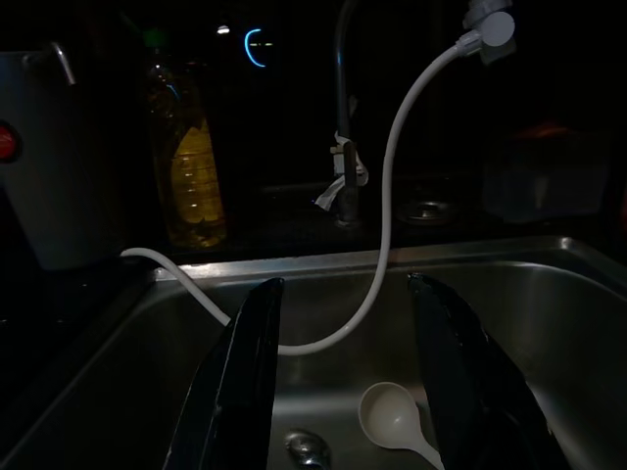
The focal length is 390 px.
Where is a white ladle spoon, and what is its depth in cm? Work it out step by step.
Pixel: (388, 410)
Endpoints: (374, 443), (419, 422)
Apparent size = √((419 - 374)² + (443 - 422)²) = 50 px
Actual size ≈ 5.8 cm
Depth = focal length · actual size / apparent size = 390 · 5.8 / 50 = 45.2 cm
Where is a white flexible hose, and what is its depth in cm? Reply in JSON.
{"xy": [452, 54], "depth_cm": 35.2}
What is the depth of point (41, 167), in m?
0.420
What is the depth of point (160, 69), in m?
0.441
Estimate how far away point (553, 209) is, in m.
0.470
